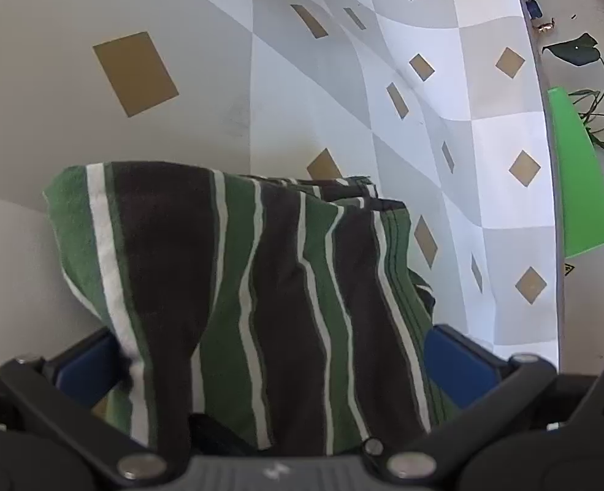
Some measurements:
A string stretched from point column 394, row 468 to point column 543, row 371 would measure 0.047 meters.
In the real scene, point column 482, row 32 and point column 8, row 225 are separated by 0.817 meters, point to point.
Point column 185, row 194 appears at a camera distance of 0.146 meters.
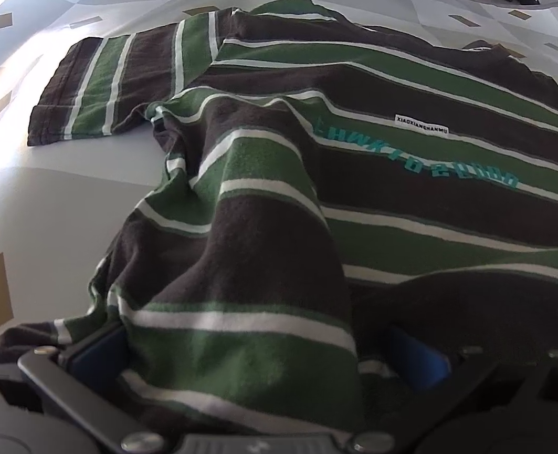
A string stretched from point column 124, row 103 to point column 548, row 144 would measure 0.302 meters.
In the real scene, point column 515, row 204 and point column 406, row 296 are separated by 0.105 meters, point to point.
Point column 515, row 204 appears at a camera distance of 0.191 meters.
